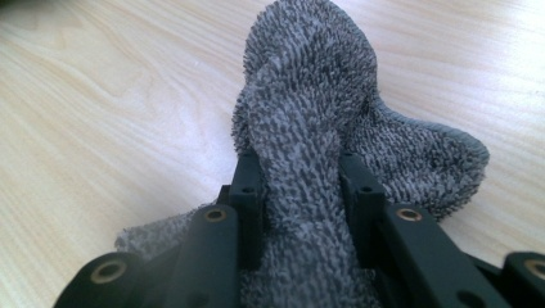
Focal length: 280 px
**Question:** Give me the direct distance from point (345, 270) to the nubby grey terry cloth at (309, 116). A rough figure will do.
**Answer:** roughly 4 cm

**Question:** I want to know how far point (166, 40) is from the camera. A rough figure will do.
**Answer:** roughly 19 cm

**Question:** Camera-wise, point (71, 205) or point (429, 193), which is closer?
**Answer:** point (429, 193)

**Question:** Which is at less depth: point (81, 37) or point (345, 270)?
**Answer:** point (345, 270)

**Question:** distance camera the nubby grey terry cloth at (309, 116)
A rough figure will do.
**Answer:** roughly 9 cm

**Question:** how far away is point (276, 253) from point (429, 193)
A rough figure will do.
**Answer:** roughly 6 cm

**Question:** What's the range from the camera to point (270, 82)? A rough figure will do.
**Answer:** roughly 9 cm

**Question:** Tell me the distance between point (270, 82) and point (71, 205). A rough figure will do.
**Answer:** roughly 11 cm

